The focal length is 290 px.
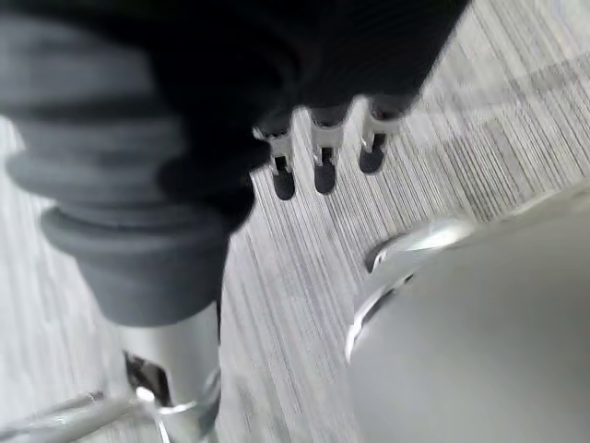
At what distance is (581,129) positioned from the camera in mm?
534

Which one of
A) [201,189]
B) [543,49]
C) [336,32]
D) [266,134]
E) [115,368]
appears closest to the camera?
[336,32]

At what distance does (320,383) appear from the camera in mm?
652

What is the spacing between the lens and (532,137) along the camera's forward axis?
1.828 ft

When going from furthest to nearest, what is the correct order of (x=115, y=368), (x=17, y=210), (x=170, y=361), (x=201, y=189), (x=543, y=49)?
(x=17, y=210), (x=115, y=368), (x=543, y=49), (x=170, y=361), (x=201, y=189)

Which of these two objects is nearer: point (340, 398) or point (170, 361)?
point (170, 361)

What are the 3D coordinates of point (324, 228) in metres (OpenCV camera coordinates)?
(0.103, -0.018, 0.663)

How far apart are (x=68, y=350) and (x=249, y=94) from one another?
44.71 inches

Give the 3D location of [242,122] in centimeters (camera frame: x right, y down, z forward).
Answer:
(-1.0, -3.0, 7.7)

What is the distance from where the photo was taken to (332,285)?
65.1cm

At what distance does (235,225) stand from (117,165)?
0.05 meters

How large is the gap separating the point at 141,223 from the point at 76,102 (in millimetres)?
34

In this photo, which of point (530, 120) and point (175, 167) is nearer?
point (175, 167)

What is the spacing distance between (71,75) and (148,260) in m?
0.06

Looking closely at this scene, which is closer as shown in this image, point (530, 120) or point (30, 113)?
point (30, 113)

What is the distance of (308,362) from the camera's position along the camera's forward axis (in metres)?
0.66

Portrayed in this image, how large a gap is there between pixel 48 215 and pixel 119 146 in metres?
0.03

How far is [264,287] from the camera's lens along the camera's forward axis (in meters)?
0.70

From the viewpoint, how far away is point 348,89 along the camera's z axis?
100 mm

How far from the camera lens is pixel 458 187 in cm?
58.9

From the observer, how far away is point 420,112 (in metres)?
0.61

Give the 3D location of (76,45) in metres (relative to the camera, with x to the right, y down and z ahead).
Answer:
(-0.057, -0.053, 0.081)

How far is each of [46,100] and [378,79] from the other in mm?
104
